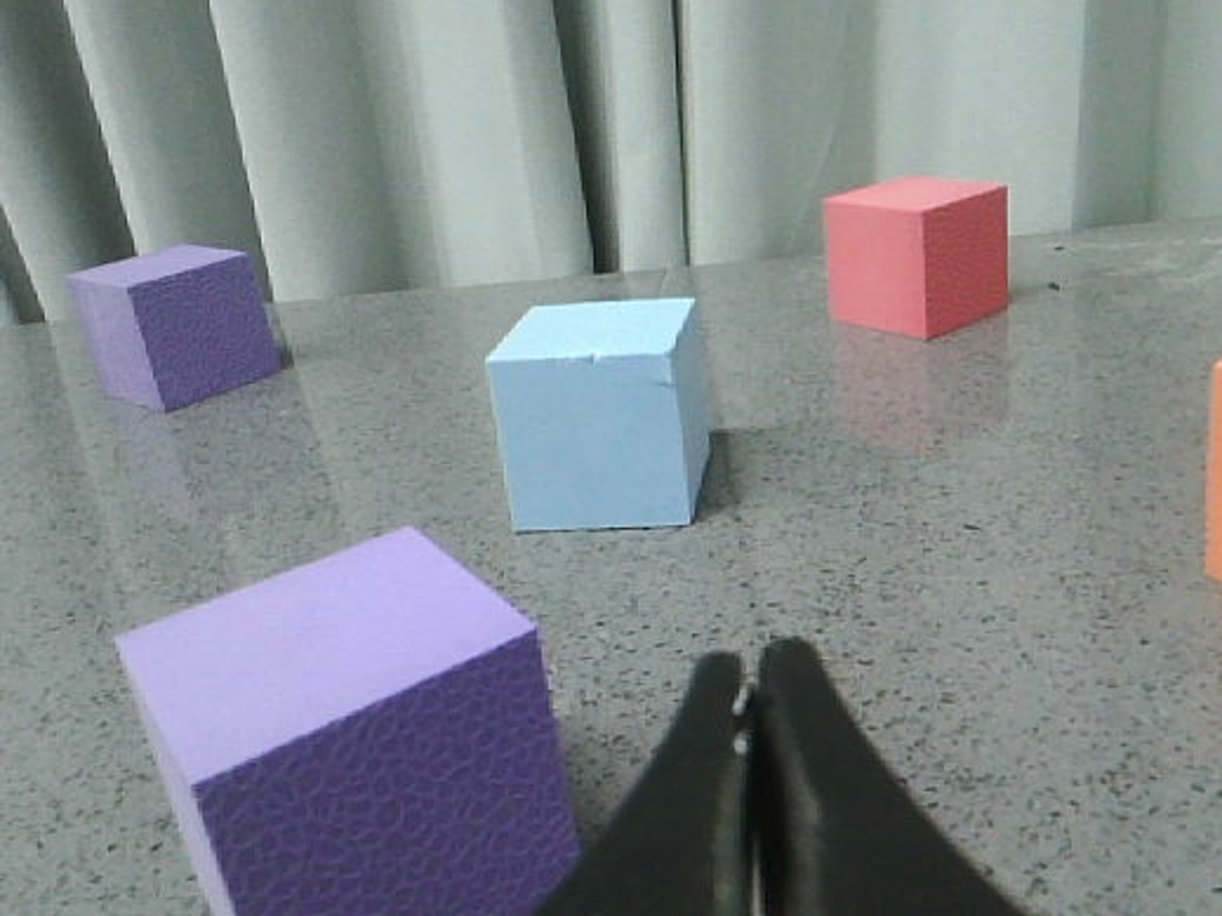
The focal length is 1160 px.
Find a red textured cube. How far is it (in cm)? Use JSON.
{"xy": [919, 246], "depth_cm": 51.4}
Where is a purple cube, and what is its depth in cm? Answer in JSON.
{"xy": [347, 717], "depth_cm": 19.5}
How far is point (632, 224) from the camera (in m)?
0.70
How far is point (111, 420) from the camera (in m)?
0.53
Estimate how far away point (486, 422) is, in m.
0.49
